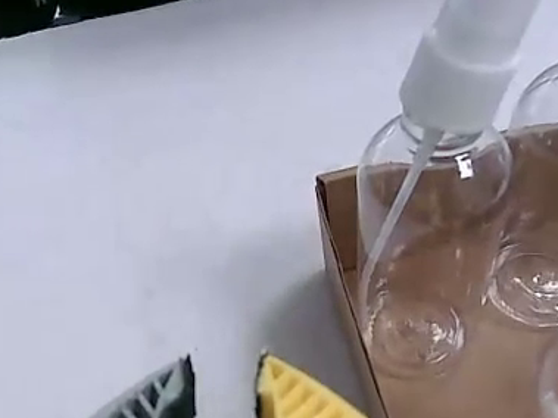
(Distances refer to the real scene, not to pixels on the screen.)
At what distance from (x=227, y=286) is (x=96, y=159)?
0.104 metres

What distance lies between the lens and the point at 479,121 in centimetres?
15.4

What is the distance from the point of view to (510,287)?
249 mm

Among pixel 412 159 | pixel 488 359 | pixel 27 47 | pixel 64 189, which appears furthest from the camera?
pixel 27 47

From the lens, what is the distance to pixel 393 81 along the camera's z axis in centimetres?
33.4

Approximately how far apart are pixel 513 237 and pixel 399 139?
10.2cm

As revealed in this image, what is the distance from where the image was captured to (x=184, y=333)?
25.1 centimetres

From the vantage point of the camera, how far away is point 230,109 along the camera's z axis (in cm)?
33.3

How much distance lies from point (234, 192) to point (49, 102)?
0.126 meters

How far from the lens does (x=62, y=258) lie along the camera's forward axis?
282mm

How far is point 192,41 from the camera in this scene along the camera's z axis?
37.3 cm

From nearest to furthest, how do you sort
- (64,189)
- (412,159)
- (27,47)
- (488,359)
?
(412,159), (488,359), (64,189), (27,47)

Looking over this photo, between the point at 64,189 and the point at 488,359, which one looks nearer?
the point at 488,359

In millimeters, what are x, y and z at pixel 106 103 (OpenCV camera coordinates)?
(-90, -55, 346)

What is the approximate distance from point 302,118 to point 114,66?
11.5cm

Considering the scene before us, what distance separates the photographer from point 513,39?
5.62 inches

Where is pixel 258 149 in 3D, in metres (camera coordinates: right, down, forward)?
(-0.010, -0.028, 0.313)

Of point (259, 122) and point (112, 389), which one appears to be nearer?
point (112, 389)

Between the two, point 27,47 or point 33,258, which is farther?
point 27,47

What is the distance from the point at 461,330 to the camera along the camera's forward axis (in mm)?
235

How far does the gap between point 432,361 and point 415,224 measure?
0.076m

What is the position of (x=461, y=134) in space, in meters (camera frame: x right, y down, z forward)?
(0.042, -0.017, 0.157)

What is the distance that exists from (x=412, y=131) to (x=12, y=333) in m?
0.182
